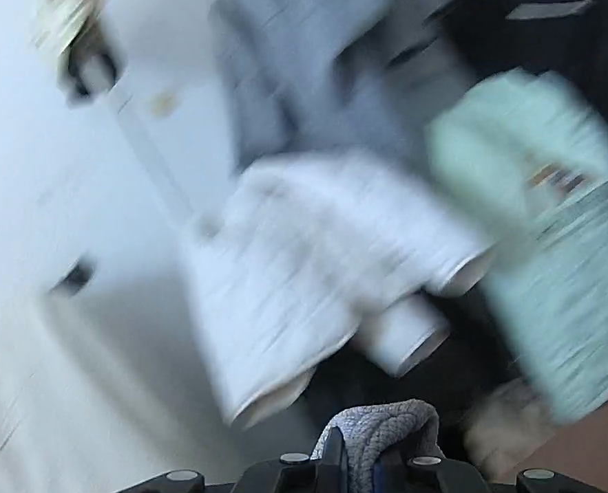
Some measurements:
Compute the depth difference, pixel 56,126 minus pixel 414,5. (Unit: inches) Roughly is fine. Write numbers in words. Ten inches
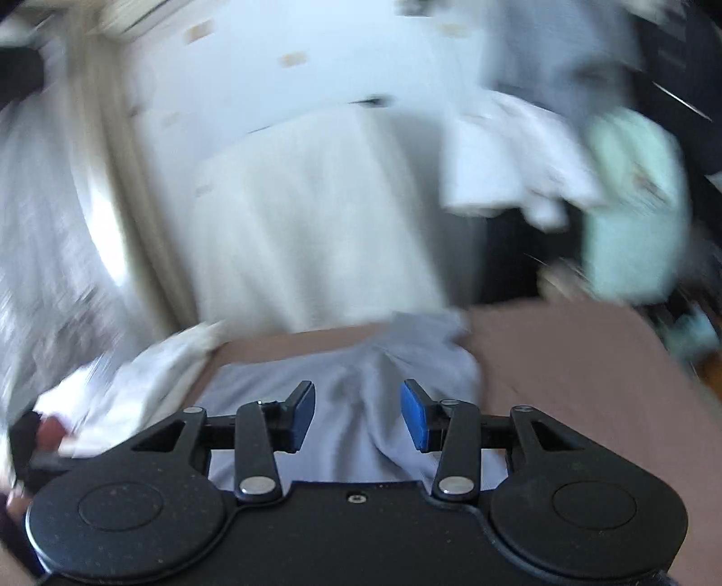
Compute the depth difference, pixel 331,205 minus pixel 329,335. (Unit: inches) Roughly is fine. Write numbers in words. Five inches
